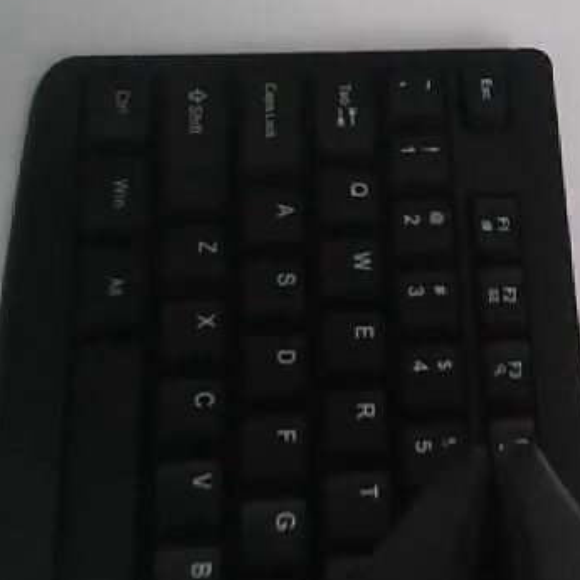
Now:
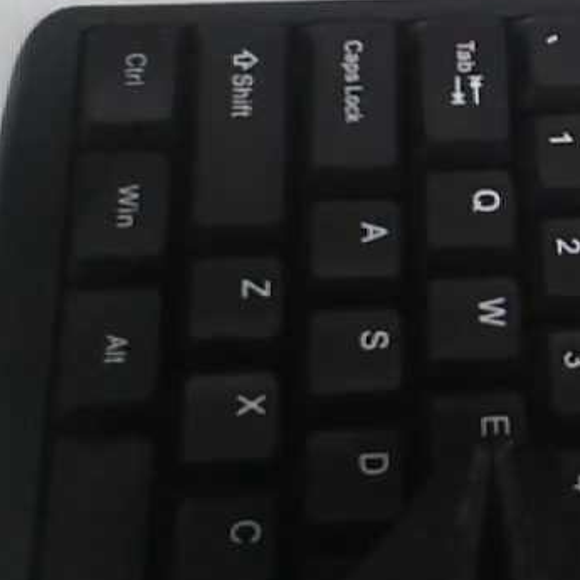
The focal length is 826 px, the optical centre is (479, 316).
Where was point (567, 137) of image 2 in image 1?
[412, 148]
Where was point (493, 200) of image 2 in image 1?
[363, 189]
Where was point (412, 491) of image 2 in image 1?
[311, 372]
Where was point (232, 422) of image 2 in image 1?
[194, 333]
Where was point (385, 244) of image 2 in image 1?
[293, 219]
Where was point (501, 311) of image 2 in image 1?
[368, 261]
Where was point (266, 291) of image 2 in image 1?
[214, 249]
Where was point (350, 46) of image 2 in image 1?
[268, 86]
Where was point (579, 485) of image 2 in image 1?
[416, 367]
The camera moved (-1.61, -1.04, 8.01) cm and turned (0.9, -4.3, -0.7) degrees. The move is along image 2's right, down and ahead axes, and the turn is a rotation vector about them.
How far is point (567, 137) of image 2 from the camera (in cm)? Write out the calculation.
Match in image 1: (412, 148)
Lens distortion: small
Without the rotation = (412, 148) rotated by (-0.9, 4.3, 0.7) degrees = (476, 162)
Shift in x = 476 − 567 = -91 px
Pixels from centre = 476 − 479 = -3 px
Depth = (focal length × move right − pixels from centre × move ahead) ÷ shift = (826 × (-1.61) − (-3) × 8.01) ÷ (-91) = (-1329.86 − (-24.03)) ÷ (-91) = -1305.83 ÷ (-91) = 14.3 cm
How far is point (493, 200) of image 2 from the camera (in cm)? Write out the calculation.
Match in image 1: (363, 189)
Lens distortion: small
Without the rotation = (363, 189) rotated by (-0.9, 4.3, 0.7) degrees = (427, 202)
Shift in x = 427 − 493 = -66 px
Pixels from centre = 427 − 479 = -52 px
Depth = (focal length × move right − pixels from centre × move ahead) ÷ shift = (826 × (-1.61) − (-52) × 8.01) ÷ (-66) = (-1329.86 − (-416.52)) ÷ (-66) = -913.34 ÷ (-66) = 13.8 cm
